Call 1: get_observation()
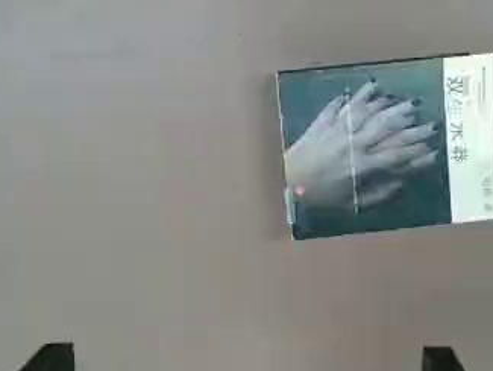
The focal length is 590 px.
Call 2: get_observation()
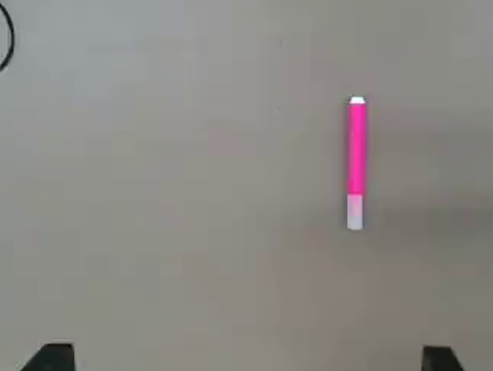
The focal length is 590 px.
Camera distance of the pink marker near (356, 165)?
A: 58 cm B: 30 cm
A
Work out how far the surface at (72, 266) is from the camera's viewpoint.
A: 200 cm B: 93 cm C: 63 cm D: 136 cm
C
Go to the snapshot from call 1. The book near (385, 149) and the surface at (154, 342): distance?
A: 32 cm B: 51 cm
A
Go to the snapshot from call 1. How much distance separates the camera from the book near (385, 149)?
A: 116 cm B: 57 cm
B
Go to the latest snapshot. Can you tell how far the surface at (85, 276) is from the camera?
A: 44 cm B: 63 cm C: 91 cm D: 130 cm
B
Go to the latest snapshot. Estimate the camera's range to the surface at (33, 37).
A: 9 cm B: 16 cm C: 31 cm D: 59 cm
D
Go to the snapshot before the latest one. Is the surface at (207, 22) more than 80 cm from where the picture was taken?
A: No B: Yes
A
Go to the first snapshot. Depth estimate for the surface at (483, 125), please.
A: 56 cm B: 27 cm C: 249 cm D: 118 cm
A
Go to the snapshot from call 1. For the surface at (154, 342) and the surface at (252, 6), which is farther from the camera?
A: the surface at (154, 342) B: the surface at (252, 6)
A
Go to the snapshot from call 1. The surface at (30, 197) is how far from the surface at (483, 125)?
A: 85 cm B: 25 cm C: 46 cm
C
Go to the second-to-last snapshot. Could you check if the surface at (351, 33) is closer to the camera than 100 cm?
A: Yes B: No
A
